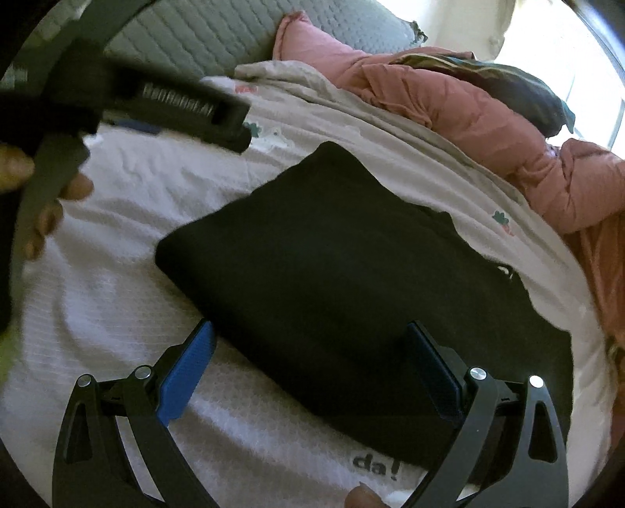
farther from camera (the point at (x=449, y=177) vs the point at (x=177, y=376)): point at (x=449, y=177)
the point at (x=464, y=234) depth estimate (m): 0.25
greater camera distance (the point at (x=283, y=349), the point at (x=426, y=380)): point at (x=283, y=349)
